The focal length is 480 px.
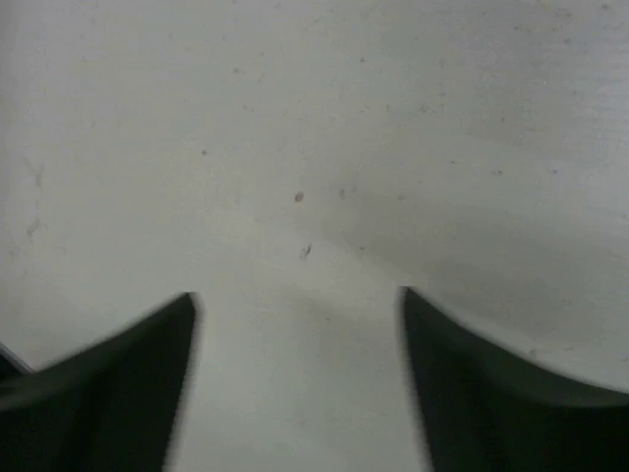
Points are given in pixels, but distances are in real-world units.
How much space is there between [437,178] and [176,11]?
18.6cm

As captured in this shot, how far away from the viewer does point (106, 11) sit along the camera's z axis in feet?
1.018

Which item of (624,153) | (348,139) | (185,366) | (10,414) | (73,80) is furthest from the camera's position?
(73,80)

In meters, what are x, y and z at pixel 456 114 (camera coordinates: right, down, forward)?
(0.057, -0.049, 0.191)

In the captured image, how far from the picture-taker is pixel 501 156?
0.600 ft

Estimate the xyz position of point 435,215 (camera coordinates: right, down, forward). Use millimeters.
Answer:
(50, -9, 199)

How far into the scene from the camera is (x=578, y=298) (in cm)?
17.2

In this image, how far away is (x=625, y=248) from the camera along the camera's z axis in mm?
162

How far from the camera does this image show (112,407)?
86 millimetres

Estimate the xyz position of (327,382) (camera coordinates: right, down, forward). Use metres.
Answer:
(0.007, 0.072, 0.234)

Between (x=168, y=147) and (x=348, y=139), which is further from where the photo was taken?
(x=168, y=147)

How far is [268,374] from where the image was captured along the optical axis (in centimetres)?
25.5

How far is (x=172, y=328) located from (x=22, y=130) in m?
0.348

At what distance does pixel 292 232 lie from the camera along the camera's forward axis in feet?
0.785

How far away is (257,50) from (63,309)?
0.838ft

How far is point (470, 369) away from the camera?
0.275 ft

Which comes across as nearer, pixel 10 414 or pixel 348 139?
pixel 10 414

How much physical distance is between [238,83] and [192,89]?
0.115 feet

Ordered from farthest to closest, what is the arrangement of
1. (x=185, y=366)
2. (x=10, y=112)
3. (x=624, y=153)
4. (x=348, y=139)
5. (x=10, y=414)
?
(x=10, y=112) → (x=348, y=139) → (x=624, y=153) → (x=185, y=366) → (x=10, y=414)

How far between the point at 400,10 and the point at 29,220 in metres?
0.337

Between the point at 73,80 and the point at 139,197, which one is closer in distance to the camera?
the point at 139,197

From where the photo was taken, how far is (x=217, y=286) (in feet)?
0.890
